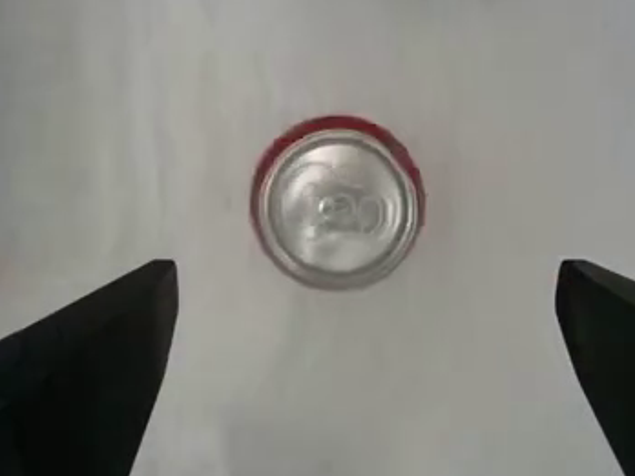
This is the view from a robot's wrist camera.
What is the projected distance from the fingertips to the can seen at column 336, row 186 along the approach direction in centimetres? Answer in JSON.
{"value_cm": 20.9}
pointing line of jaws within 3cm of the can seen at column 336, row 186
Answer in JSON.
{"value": false}
